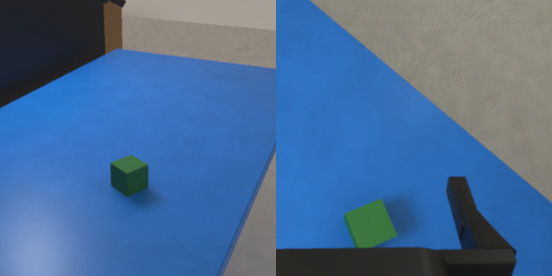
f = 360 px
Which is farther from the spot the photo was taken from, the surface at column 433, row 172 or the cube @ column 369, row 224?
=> the surface at column 433, row 172
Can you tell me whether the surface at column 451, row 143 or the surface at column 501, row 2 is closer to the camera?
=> the surface at column 451, row 143
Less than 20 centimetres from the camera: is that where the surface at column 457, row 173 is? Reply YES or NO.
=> NO
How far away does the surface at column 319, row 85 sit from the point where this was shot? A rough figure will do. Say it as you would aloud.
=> fifty-one centimetres
